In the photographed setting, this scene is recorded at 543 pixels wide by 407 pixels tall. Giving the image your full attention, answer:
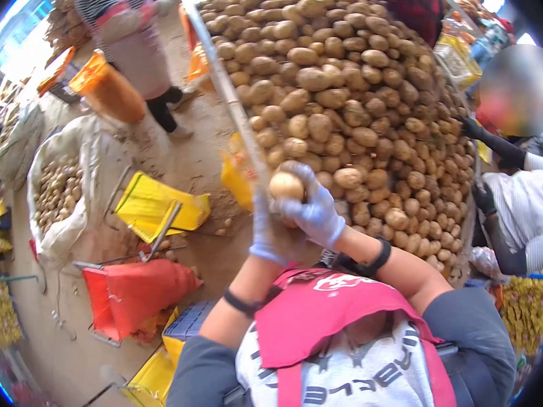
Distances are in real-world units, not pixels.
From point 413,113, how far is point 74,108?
9.304 feet

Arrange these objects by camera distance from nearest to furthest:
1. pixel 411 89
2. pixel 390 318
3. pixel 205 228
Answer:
pixel 390 318 → pixel 411 89 → pixel 205 228

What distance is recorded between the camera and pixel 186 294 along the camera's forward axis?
113.3 cm

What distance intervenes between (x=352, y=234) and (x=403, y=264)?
0.103 meters

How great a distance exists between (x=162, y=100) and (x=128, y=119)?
46.1 centimetres

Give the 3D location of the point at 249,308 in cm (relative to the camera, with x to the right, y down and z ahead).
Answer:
(-3.4, 16.8, 30.5)

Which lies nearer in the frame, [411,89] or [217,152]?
[411,89]

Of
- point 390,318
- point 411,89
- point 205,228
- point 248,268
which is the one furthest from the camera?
point 205,228

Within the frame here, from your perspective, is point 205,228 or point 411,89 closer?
point 411,89

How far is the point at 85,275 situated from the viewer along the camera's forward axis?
587 millimetres

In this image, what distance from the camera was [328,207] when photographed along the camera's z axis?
29.9 cm

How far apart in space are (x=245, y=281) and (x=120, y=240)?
1166 millimetres

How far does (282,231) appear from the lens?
0.326 metres

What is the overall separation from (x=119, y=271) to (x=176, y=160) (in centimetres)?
94.6

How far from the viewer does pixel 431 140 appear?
515mm

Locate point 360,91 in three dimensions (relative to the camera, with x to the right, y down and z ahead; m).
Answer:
(0.248, -0.305, 0.476)

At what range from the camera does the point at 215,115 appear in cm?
142.9

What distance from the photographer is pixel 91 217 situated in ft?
2.601

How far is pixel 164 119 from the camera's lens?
1237mm

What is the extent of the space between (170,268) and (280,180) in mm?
1050

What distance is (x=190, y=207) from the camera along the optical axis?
39.53 inches

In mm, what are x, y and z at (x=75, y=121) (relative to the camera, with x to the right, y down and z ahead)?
(-1379, -584, 886)
